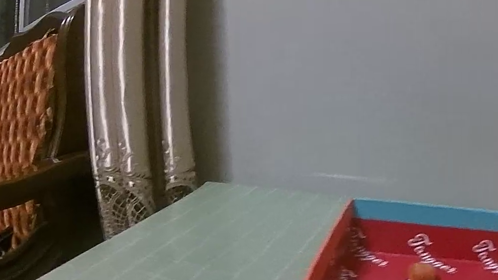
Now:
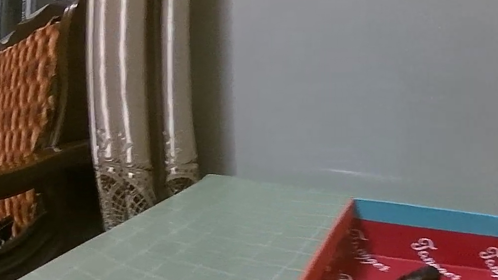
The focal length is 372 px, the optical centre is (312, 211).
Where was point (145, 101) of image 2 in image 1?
[143, 111]
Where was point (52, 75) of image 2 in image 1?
[50, 87]
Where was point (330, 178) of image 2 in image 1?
[325, 182]
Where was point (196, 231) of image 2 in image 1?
[200, 235]
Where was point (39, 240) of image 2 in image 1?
[39, 251]
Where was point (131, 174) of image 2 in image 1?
[131, 183]
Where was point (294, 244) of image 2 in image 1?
[296, 244]
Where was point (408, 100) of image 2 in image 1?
[399, 105]
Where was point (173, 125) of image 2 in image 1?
[172, 134]
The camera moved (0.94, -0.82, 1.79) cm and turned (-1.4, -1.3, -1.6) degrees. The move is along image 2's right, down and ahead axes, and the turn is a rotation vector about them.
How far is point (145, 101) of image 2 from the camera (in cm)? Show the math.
Match in image 1: (143, 111)
Lens distortion: too large to triangulate
Estimated depth ≈ 54.8 cm
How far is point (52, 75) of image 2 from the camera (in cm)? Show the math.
Match in image 1: (50, 87)
Lens distortion: too large to triangulate
Estimated depth ≈ 57.4 cm
